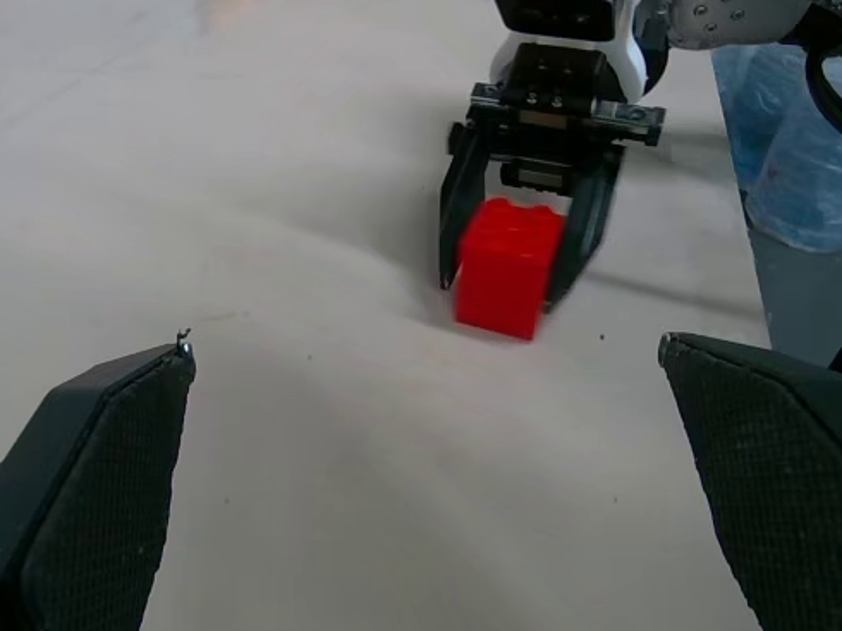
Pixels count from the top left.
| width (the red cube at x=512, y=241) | 3.1 cm |
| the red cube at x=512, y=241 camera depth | 23.5 cm |
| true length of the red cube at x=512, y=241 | 4.6 cm |
